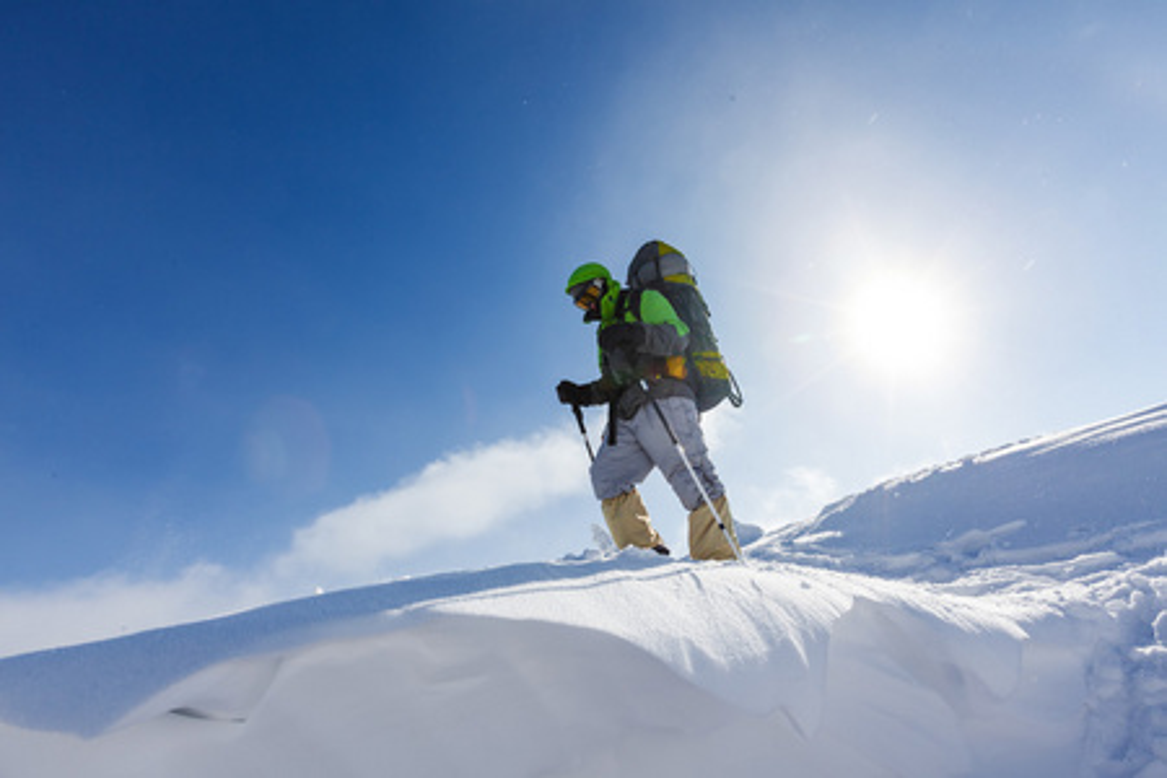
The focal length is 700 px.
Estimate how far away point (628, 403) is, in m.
3.501
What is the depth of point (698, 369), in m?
3.734
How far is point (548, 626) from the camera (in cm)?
145.5
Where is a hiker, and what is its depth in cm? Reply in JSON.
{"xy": [636, 418], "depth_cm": 350.7}
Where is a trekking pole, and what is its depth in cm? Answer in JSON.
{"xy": [696, 481], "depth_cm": 326.2}
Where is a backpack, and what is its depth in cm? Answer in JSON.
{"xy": [693, 315], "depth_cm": 379.6}
